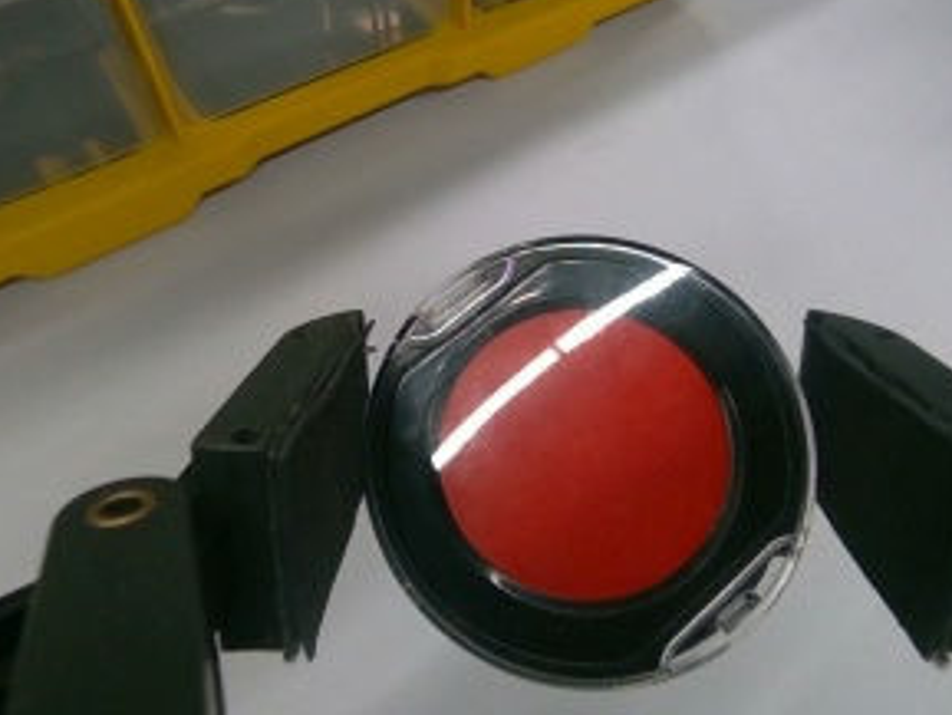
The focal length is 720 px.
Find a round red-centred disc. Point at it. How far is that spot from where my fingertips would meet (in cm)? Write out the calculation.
Where the fingertips would meet: pixel (568, 367), depth: about 11.4 cm
Round red-centred disc: pixel (581, 456), depth: about 8.4 cm
Forward = object depth - fingertip depth = 8.4 - 11.4 = -3.0 cm
Right of the fingertips: about -0.1 cm
Down from the fingertips: about 0.9 cm
Straight-line distance = sqrt(forward^2 + right^2 + down^2) = sqrt((-3.0)^2 + (-0.1)^2 + 0.9^2) = 3.1 cm
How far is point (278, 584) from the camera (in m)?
0.067
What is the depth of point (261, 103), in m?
0.264
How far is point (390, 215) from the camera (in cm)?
27.2
